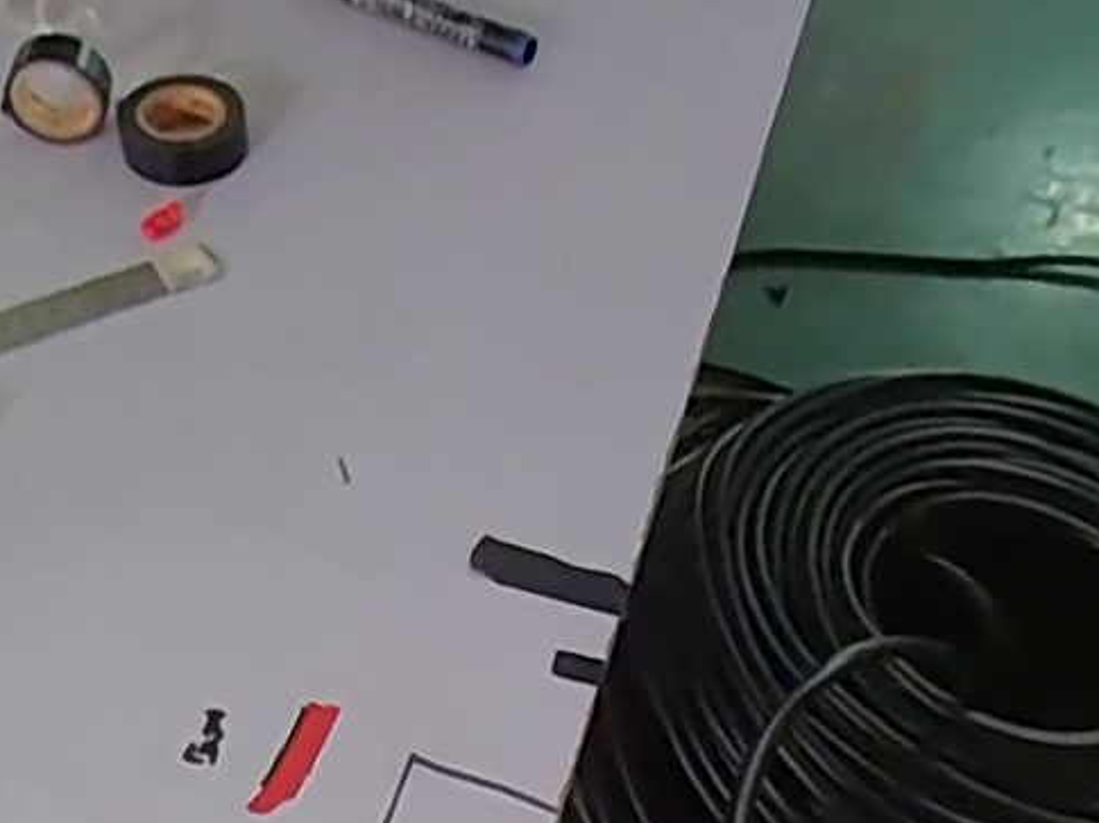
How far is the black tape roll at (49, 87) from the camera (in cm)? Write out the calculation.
Opposite edges: (56, 31), (56, 144)
Actual size ~ 4.7 cm
Size in pixels = 144 - 31 = 113 px
Focal length ~ 1350 px
Depth = focal length * actual size / size in pixels = 1350 * 4.7 / 113 = 56.2 cm
